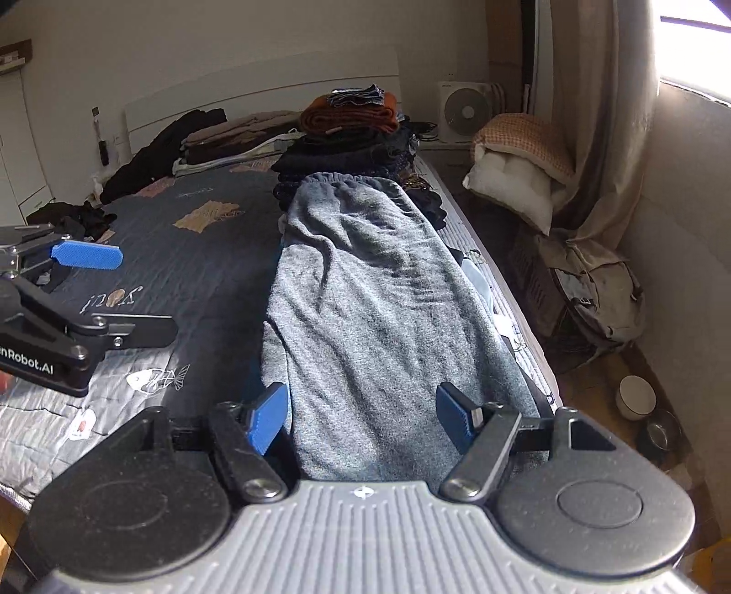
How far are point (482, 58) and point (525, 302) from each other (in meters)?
1.414

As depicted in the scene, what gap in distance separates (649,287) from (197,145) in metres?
1.873

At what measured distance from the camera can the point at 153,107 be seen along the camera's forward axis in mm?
1502

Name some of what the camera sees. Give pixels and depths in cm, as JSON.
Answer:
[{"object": "grey sweatpants", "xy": [374, 293], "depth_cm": 35.7}, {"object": "bed", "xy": [192, 256], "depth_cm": 75.5}]

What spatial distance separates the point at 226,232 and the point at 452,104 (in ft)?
4.104

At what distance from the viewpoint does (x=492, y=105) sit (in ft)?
4.506

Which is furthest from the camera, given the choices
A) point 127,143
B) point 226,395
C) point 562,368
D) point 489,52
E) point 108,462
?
point 127,143

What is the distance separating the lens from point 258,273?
2.134 feet

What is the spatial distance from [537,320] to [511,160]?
0.535 metres

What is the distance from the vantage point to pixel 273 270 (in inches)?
25.73

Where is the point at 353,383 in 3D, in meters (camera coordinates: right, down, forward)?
(-0.009, 0.062, 0.290)

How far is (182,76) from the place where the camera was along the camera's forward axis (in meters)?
1.440

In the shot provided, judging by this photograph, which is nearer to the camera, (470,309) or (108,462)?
(108,462)

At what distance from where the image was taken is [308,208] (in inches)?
18.30

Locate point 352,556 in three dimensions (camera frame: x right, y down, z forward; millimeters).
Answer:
(-2, 38, 42)

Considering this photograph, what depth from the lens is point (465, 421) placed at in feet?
0.317

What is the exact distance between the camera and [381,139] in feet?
1.970
